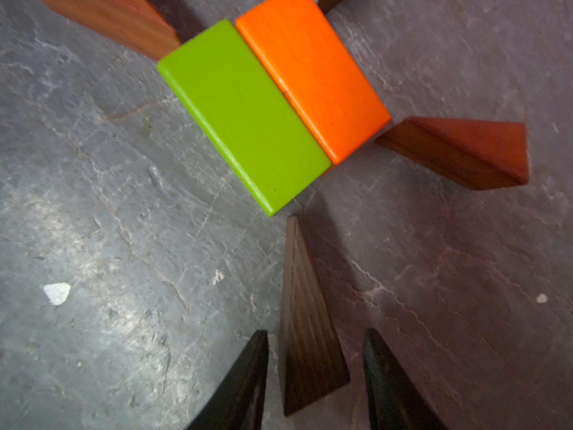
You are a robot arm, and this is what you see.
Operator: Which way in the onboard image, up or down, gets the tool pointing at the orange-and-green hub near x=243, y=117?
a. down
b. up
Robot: b
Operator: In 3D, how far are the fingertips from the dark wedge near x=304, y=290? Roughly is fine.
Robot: 26mm
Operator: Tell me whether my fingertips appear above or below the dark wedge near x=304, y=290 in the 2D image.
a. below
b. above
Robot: a
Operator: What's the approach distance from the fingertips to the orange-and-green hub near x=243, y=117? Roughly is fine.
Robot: 26mm
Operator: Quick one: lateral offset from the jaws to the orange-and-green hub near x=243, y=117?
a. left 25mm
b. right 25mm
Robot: a
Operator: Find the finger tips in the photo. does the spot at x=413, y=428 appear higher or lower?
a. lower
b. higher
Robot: a
